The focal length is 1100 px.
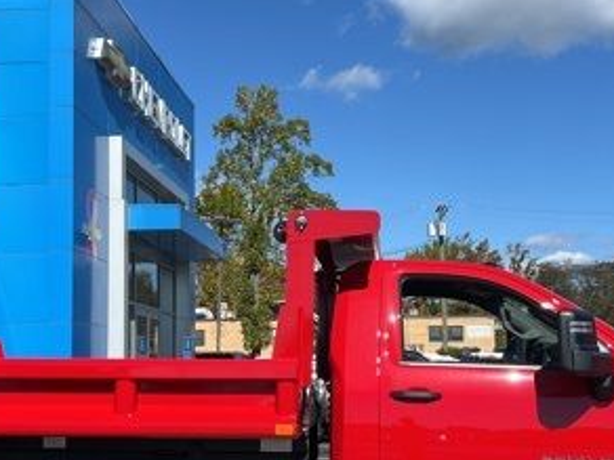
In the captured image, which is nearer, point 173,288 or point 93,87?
point 93,87

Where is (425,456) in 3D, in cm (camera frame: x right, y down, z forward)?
(63, 121, 579)

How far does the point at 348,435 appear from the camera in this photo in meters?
5.86

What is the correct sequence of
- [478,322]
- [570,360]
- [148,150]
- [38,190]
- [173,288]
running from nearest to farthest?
[570,360] < [478,322] < [38,190] < [148,150] < [173,288]

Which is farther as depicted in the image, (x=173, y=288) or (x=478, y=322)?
(x=173, y=288)

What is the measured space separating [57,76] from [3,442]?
10.9m

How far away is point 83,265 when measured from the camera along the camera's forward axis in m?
16.8

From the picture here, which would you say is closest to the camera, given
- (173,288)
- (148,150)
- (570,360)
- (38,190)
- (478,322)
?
(570,360)

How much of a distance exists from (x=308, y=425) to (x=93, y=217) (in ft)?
39.7

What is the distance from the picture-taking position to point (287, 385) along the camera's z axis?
577 cm

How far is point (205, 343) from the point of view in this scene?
66.1 meters

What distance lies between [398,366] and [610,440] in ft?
3.90

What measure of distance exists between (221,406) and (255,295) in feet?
109

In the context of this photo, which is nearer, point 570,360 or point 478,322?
point 570,360

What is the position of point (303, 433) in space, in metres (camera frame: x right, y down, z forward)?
(-0.02, 1.11, 5.94)

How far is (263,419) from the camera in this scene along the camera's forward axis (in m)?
5.79

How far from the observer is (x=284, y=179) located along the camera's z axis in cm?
4196

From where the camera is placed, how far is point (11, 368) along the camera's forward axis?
19.3ft

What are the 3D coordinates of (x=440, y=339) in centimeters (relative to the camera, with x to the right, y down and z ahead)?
(76, 63, 624)

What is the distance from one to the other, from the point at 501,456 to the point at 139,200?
17.5m

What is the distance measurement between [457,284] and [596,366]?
1.09m

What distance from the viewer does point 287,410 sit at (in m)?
5.76

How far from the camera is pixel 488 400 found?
229 inches
